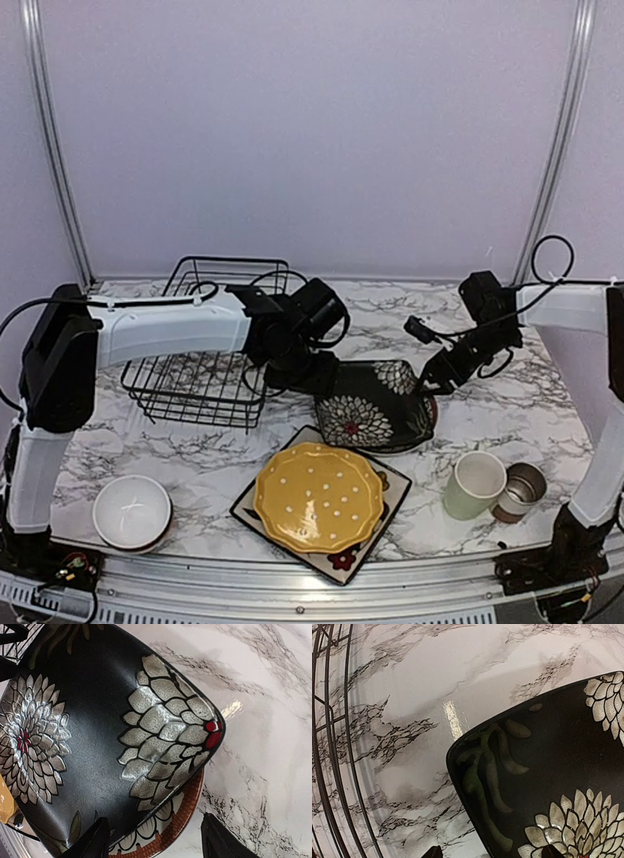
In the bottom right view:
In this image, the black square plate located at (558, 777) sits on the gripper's right.
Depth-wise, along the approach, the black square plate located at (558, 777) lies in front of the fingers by 46 mm.
